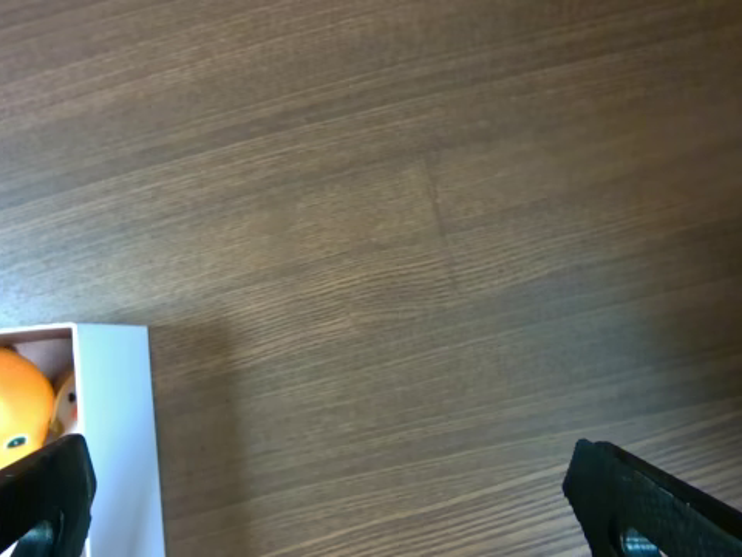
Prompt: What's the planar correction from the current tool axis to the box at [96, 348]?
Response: Shift 13.1 centimetres left and 7.2 centimetres down.

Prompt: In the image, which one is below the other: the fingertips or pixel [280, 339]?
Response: In the image, the fingertips are below pixel [280, 339].

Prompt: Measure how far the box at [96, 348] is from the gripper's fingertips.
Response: 21.2 centimetres, roughly.

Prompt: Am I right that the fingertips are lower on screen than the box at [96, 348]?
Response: Yes.

